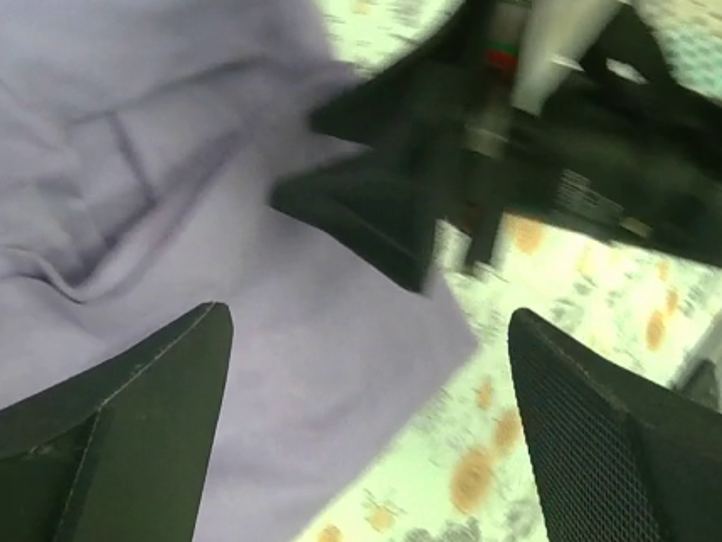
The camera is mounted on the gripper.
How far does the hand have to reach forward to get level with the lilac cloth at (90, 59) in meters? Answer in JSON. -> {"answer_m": 0.127}
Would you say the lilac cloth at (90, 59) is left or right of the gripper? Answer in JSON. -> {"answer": "left"}
